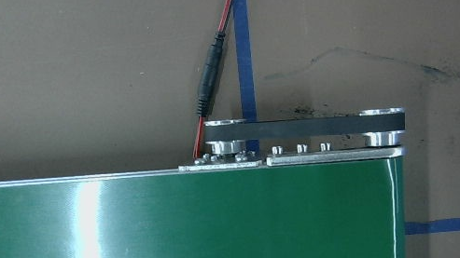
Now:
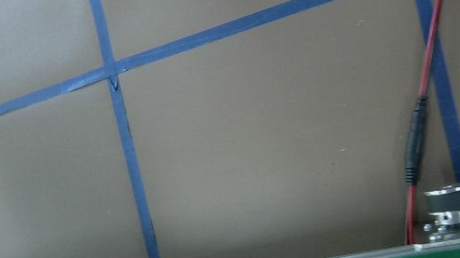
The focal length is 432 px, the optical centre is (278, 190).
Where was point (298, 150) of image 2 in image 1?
[95, 66]
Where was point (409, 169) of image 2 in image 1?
[200, 101]
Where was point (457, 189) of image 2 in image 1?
[231, 122]
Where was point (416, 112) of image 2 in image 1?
[213, 46]
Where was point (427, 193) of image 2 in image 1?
[206, 123]
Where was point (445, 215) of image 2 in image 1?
[218, 145]
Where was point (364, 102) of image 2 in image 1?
[166, 28]
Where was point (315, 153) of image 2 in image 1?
[113, 71]
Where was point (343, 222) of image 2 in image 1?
[135, 145]
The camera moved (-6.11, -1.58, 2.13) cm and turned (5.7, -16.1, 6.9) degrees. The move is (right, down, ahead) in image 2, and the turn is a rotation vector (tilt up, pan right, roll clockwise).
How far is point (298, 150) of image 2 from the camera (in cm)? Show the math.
Match in image 1: (95, 66)
Lens distortion: small
With the camera's turn undone = (95, 66) rotated by (-5.7, 16.1, -6.9) degrees = (219, 133)
Parallax in x = 219 - 298 = -79 px
Pixels from centre = 219 - 278 = -59 px
Depth = (focal length * move right - pixels from centre * move ahead) / parallax = (432 * (-6.11) - (-59) * 2.13) / (-79) = (-2639.52 - (-125.67)) / (-79) = -2513.85 / (-79) = 31.8 cm
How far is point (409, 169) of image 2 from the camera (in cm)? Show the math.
Match in image 1: (200, 101)
Lens distortion: small
With the camera's turn undone = (200, 101) rotated by (-5.7, 16.1, -6.9) degrees = (315, 149)
Parallax in x = 315 - 409 = -94 px
Pixels from centre = 315 - 278 = 37 px
Depth = (focal length * move right - pixels from centre * move ahead) / parallax = (432 * (-6.11) - 37 * 2.13) / (-94) = (-2639.52 - 78.81) / (-94) = -2718.33 / (-94) = 28.9 cm
